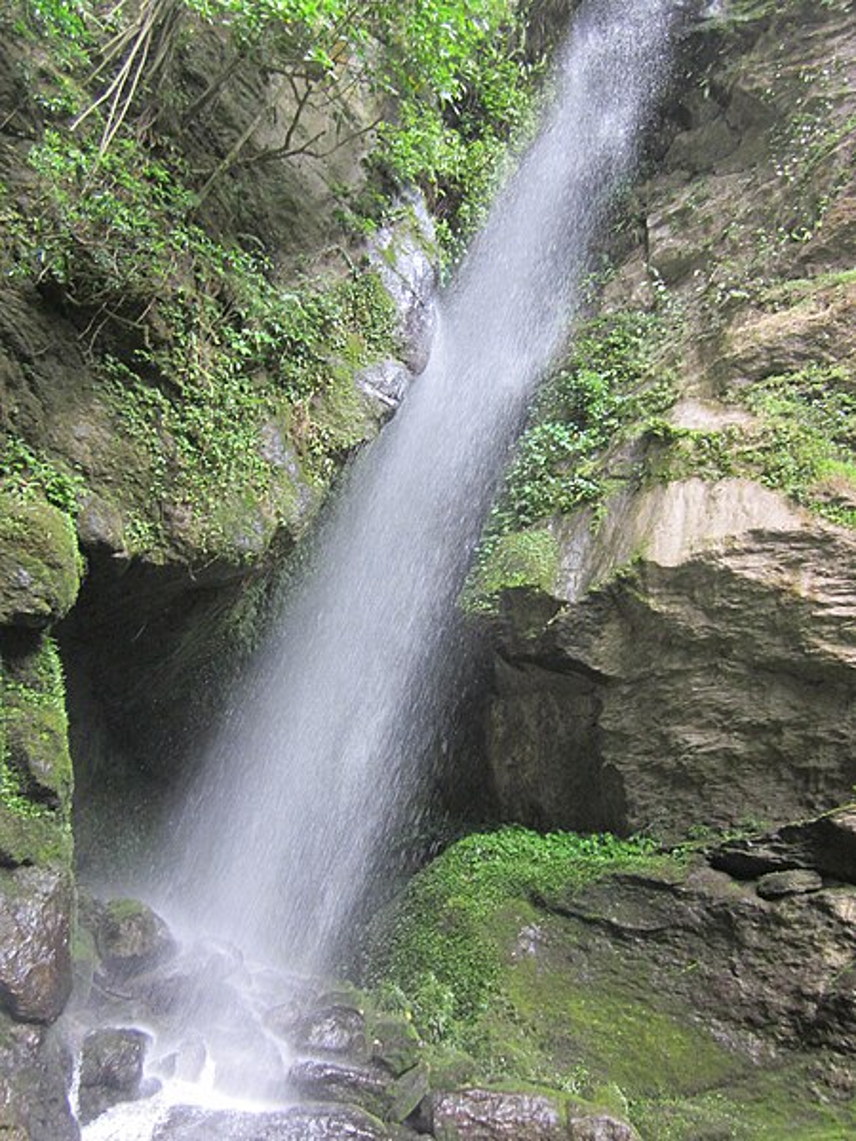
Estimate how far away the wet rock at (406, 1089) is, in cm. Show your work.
Opposite edges: (428, 1068), (388, 1118)
Physical size ≈ 38.4 cm
Size in the image = sqrt((428 - 388)^2 + (1118 - 1068)^2) = 64 px
Focal length ≈ 800 px
Distance from the camera = focal length * physical size / size in the image = 800 * 38.4 / 64 = 480.0 cm
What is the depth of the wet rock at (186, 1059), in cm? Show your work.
Opposite edges: (159, 1062), (206, 1062)
Physical size ≈ 30.9 cm
Size in the image = 206 - 159 = 47 px
Distance from the camera = focal length * physical size / size in the image = 800 * 30.9 / 47 = 526.0 cm
